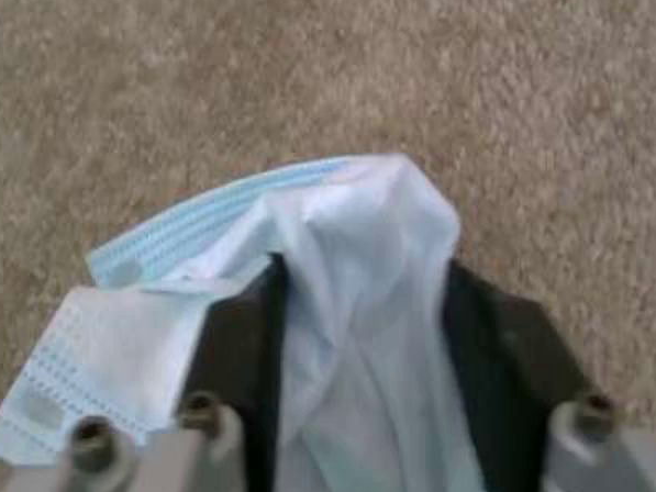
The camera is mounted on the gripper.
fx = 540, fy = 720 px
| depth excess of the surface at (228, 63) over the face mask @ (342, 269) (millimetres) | 47 |
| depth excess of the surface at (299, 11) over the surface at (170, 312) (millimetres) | 46 |
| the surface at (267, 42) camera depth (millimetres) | 173 |
